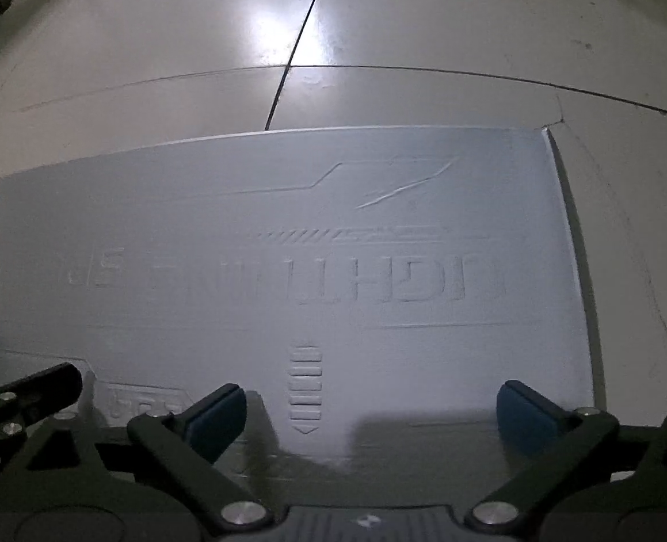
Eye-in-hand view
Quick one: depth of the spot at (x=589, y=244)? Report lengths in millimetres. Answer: About 303 millimetres.
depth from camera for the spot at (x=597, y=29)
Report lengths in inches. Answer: About 16.1 inches.
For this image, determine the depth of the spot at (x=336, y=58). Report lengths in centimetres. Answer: About 41.9 centimetres.
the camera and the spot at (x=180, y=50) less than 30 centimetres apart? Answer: No.
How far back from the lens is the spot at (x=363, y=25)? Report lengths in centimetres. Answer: About 43.9 centimetres.
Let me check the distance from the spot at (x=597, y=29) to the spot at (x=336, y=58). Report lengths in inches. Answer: About 13.3 inches.
